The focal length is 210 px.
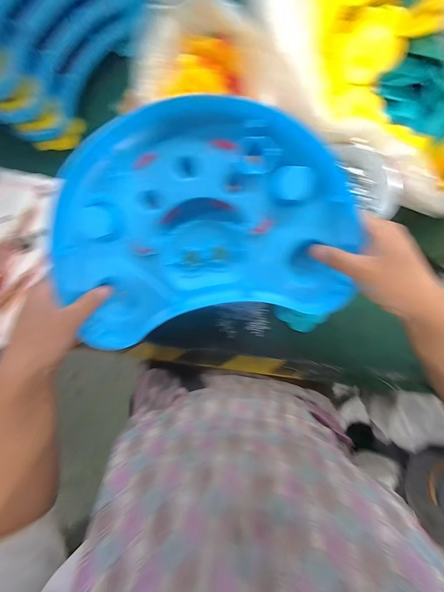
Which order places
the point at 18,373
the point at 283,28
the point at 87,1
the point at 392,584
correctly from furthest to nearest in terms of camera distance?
the point at 87,1 → the point at 283,28 → the point at 18,373 → the point at 392,584

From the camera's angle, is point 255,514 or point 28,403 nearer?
point 255,514

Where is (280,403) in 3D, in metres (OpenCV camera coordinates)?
(0.075, 0.139, 0.277)

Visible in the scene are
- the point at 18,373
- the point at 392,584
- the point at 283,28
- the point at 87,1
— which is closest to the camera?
the point at 392,584

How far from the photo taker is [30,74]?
0.312m

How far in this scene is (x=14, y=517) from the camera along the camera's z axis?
0.228 m

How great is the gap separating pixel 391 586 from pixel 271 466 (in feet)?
0.273

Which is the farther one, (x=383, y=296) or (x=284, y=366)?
(x=284, y=366)

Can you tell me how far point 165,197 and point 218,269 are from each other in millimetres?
97

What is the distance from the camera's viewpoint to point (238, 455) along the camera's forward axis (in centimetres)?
18.3

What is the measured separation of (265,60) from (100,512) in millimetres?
507

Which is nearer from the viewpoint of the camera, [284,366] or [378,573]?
[378,573]

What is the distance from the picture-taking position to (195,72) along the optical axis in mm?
331

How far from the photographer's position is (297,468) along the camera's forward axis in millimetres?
172

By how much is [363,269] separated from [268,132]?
6.58 inches

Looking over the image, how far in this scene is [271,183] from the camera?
21.8 centimetres

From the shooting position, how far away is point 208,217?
243 mm

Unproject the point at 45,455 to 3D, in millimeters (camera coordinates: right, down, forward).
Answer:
(-205, 185, 248)

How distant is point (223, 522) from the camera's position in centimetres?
15.1

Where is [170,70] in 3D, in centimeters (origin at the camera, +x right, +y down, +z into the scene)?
(-7.7, -33.9, 32.2)

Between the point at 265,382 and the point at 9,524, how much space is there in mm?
334

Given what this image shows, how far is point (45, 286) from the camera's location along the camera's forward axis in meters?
0.219

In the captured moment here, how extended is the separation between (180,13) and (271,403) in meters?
0.574
